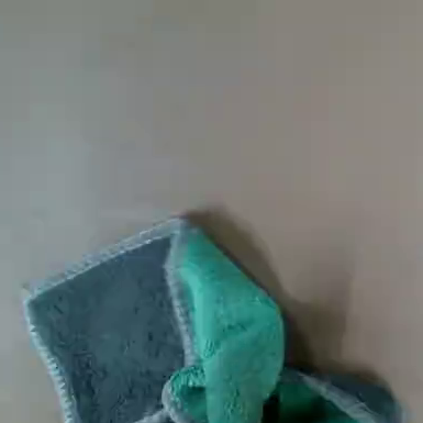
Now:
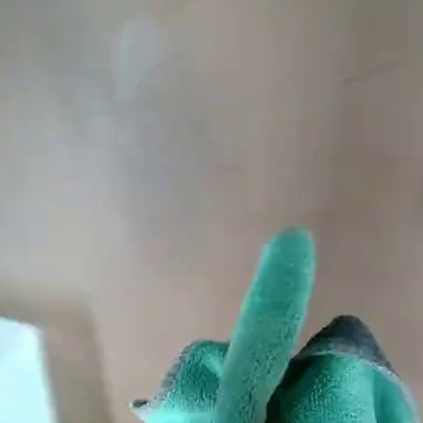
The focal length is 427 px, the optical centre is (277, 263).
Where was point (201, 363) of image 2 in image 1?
moved
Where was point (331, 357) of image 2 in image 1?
moved
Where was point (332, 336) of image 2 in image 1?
moved
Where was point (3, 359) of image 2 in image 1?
out of view
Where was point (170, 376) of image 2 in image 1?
moved
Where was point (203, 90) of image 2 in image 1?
out of view
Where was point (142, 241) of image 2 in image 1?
out of view
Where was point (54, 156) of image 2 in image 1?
out of view
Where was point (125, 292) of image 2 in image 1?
out of view
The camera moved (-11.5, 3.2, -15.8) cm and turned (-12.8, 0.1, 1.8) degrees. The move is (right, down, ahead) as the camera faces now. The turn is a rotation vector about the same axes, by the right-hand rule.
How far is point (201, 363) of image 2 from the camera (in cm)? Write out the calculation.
Same point in image 1: it moved, so can't triangulate
Estimated depth ~ 17.5 cm
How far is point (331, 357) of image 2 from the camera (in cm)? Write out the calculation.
Same point in image 1: it moved, so can't triangulate
Estimated depth ~ 17.3 cm
